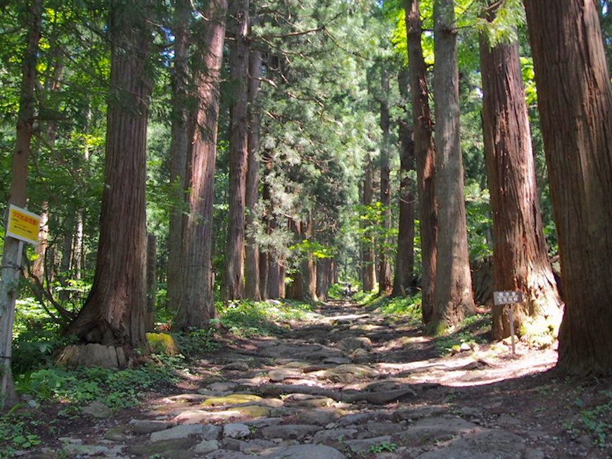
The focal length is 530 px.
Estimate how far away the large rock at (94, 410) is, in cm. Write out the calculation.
Edge pixels: (83, 407), (109, 415)
Physical size ≈ 27.5 cm
Size in the image = √((109 - 83)² + (415 - 407)²) = 27 px
Depth = focal length · physical size / size in the image = 530 · 27.5 / 27 = 539.8 cm
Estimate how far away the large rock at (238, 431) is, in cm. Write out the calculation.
Edge pixels: (222, 430), (250, 430)
Physical size ≈ 23.5 cm
Size in the image = 250 - 222 = 28 px
Depth = focal length · physical size / size in the image = 530 · 23.5 / 28 = 444.8 cm
